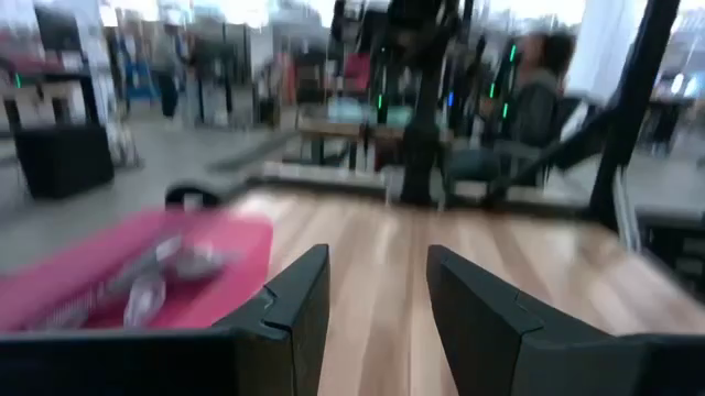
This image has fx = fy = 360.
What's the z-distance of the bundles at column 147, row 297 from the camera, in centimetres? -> 35.3
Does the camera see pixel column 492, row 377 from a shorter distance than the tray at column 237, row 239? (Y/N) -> Y
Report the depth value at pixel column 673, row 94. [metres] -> 3.450
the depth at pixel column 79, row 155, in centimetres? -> 286.2
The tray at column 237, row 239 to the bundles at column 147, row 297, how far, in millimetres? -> 138
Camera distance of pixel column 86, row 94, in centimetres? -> 345.0
